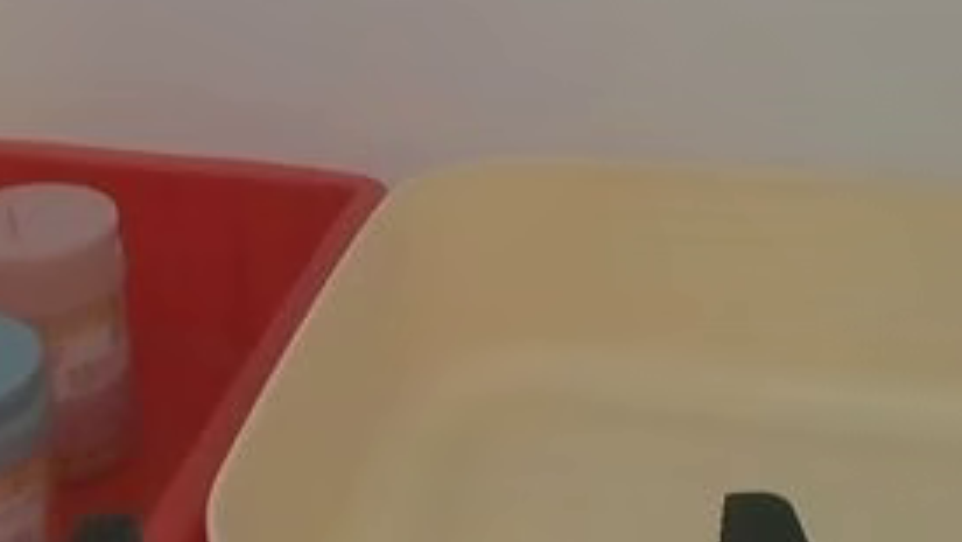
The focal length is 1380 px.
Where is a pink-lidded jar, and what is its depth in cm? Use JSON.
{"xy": [36, 253], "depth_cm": 37.1}
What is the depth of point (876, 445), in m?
0.421
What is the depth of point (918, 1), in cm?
43.4
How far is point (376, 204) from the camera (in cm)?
42.7
